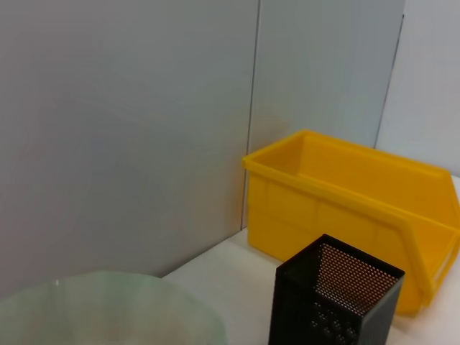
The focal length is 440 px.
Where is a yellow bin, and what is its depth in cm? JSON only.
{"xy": [345, 187], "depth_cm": 57.2}
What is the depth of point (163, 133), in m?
0.422
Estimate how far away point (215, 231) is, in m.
0.537
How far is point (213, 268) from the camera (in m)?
0.499
